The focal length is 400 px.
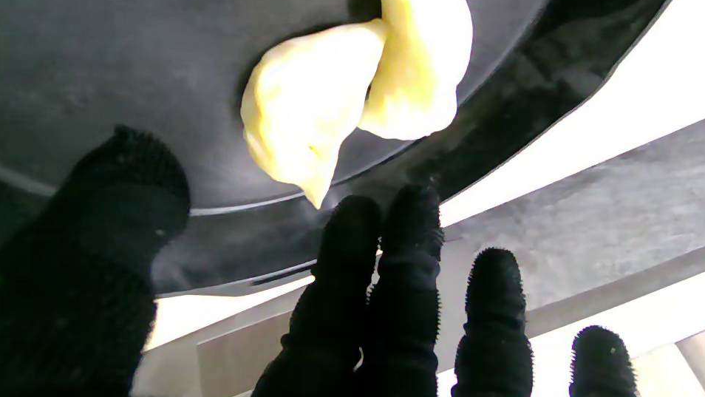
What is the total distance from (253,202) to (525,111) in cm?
13.5

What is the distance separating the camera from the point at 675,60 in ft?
0.878

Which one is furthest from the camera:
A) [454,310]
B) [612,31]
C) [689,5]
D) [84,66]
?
[454,310]

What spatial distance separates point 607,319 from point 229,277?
39.2cm

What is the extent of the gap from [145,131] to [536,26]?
0.151 m

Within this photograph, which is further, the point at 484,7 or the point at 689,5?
the point at 689,5

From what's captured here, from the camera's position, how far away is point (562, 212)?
1.491ft

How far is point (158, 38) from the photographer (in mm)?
106

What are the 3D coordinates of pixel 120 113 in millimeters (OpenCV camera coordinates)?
(-70, -25, 121)

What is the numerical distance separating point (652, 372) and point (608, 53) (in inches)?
15.38

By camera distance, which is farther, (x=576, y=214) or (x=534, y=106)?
(x=576, y=214)

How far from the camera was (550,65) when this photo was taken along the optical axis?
16.8cm

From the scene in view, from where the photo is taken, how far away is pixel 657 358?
0.398m

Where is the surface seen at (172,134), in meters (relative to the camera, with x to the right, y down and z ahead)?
(-0.062, -0.022, 0.138)

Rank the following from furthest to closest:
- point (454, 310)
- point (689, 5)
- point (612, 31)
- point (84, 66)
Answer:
point (454, 310)
point (689, 5)
point (612, 31)
point (84, 66)

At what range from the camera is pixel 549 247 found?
0.437 meters

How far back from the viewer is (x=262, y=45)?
0.122m

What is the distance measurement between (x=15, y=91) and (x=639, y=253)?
0.526 metres

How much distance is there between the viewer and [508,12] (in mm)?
151

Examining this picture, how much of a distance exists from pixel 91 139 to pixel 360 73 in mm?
87

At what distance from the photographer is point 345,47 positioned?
0.408ft

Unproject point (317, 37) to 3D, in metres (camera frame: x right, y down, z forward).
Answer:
(-0.011, -0.049, 0.123)

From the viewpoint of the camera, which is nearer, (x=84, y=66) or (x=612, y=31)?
(x=84, y=66)
